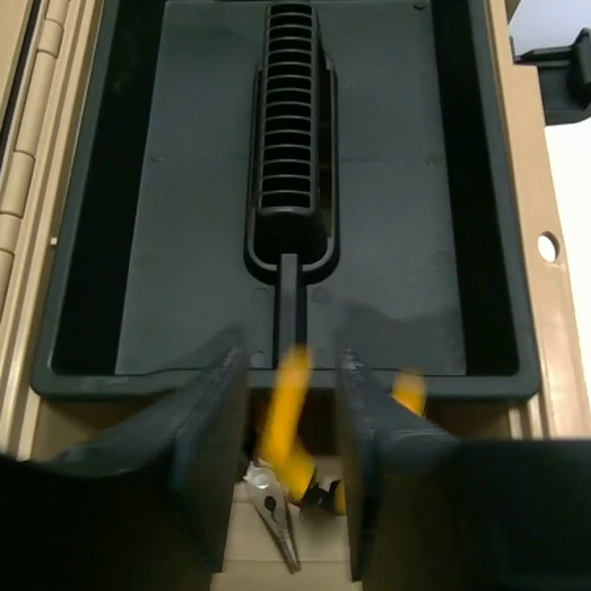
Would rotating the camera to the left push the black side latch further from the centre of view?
yes
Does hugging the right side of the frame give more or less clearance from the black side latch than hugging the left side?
less
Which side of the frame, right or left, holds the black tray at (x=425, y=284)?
right
